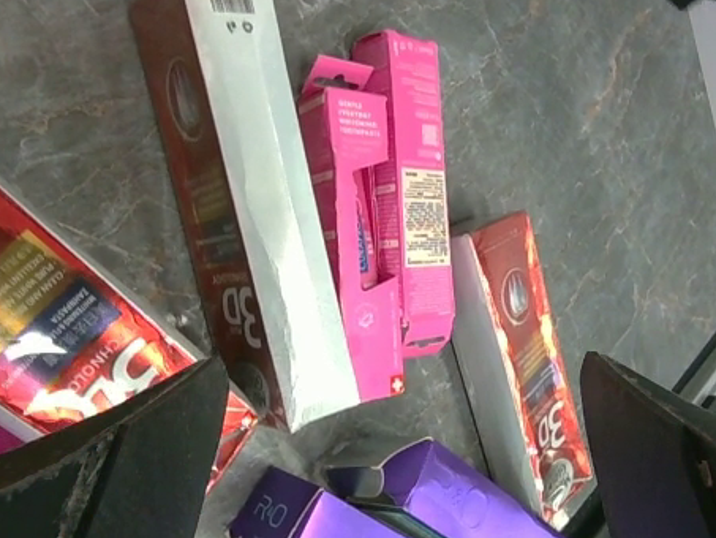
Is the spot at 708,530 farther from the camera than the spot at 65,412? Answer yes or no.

No

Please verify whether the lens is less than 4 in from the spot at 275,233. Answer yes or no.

No

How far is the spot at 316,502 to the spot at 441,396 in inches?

5.3 in

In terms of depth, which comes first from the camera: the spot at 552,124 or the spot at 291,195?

The spot at 291,195

